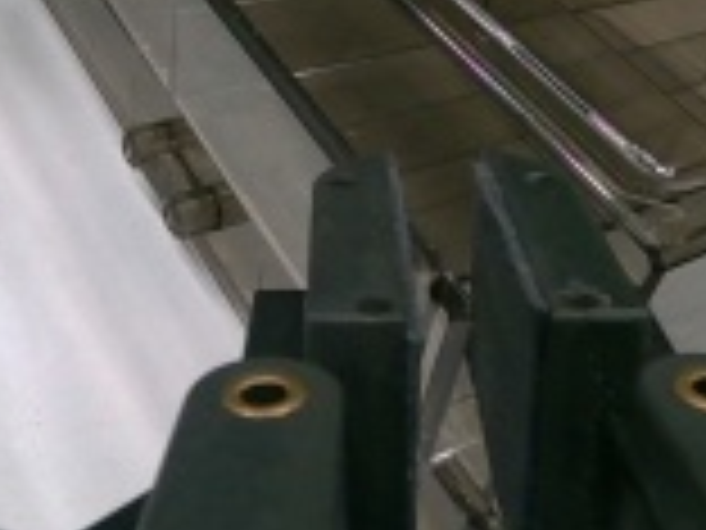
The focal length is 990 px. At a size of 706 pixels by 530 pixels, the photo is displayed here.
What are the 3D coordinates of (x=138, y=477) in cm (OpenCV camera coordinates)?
(-4.2, 4.1, 19.7)

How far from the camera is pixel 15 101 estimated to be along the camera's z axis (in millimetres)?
267

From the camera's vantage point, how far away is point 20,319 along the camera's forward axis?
0.716 ft

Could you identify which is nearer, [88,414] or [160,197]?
[88,414]

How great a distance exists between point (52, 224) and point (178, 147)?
0.038 meters

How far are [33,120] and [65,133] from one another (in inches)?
0.40

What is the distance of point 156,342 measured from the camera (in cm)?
22.0

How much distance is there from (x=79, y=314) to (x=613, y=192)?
0.147 metres

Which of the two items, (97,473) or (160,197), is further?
(160,197)

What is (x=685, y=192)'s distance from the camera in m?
0.113

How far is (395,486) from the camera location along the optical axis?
79 mm

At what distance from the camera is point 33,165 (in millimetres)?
251

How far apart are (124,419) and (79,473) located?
0.015 meters

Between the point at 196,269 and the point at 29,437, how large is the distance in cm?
5.7

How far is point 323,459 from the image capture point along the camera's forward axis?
0.210 feet

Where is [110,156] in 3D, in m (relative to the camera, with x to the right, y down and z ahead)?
(-0.064, -0.029, 0.259)

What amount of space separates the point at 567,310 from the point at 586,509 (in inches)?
0.66

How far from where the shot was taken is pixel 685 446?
0.064 metres

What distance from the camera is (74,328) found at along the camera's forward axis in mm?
219

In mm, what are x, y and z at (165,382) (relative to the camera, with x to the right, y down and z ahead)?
(-40, 25, 213)
